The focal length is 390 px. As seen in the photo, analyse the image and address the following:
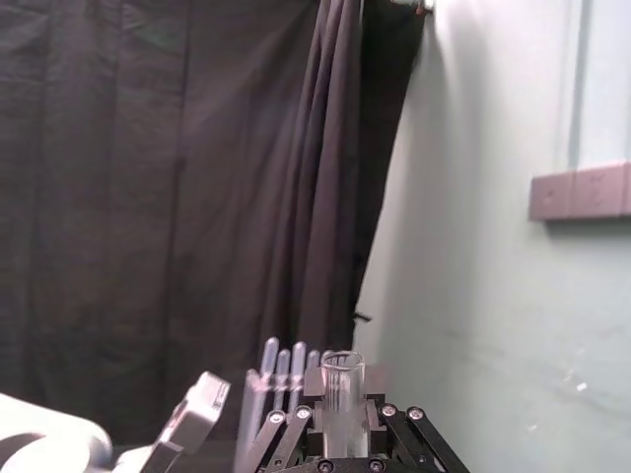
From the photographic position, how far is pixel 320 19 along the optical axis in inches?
45.36

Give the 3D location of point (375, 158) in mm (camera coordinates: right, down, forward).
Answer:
(172, -261, 1198)

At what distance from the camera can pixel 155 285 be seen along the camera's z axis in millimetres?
1104

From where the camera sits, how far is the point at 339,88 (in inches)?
40.04

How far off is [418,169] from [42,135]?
1058mm

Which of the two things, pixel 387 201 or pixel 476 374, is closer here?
pixel 476 374

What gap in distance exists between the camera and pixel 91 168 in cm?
107.8

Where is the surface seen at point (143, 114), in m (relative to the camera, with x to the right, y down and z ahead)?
(-0.509, -0.370, 1.115)

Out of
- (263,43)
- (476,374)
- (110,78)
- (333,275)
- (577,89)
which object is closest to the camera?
(577,89)

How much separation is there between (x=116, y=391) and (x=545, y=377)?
41.63 inches

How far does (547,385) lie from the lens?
0.691 metres

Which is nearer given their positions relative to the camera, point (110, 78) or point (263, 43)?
point (110, 78)

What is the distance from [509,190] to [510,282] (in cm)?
20.0

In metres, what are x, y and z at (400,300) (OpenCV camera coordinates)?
(0.238, 0.169, 1.140)

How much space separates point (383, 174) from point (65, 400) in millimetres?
1106

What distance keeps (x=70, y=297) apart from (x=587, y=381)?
1.203 m

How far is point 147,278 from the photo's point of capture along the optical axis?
1.100 m

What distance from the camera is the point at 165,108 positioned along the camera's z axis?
3.702 feet

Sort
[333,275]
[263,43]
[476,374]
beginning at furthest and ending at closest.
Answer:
1. [263,43]
2. [333,275]
3. [476,374]

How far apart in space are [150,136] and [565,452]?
1213mm

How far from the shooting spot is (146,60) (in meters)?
1.122

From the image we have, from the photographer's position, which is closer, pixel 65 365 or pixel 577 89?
pixel 577 89

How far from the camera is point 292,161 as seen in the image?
107.8 cm
